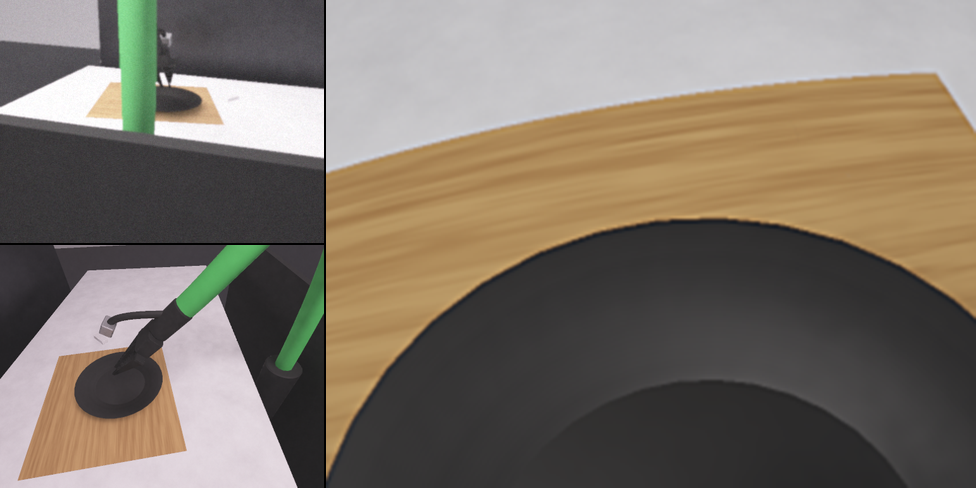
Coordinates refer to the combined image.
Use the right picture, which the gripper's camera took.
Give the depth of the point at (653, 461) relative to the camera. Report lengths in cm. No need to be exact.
17 centimeters
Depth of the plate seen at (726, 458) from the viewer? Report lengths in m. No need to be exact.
0.16 meters
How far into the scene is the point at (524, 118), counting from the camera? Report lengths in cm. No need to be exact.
26 centimeters
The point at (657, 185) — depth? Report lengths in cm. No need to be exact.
23 centimeters
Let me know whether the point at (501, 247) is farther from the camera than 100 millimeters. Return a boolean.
true
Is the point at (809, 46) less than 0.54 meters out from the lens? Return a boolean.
true
